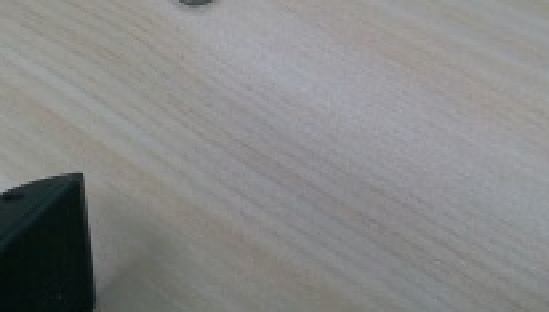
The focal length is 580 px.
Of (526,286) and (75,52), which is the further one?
(75,52)

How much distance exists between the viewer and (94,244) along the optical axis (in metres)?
0.11

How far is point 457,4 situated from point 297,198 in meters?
0.06

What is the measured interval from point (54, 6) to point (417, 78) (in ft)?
0.27

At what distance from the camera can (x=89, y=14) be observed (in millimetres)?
130

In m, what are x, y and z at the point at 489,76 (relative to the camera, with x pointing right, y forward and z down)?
(0.045, 0.118, -0.017)

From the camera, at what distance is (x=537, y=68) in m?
0.12

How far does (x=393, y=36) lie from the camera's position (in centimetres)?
12.3

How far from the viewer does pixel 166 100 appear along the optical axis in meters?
0.12

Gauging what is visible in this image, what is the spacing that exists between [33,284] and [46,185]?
15 millimetres

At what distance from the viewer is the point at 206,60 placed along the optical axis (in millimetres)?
123

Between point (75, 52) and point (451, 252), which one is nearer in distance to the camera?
point (451, 252)

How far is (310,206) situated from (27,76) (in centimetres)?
6.5

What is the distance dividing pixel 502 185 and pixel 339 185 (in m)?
0.03

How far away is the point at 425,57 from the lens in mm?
120

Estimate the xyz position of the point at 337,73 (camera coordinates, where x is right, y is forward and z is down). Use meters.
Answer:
(0.013, 0.120, -0.017)

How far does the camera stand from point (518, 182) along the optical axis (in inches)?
4.22

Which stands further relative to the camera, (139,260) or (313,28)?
(313,28)

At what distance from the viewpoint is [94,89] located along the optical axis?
0.12m

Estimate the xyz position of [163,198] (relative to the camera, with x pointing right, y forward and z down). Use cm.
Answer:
(-2.0, 11.0, 0.8)
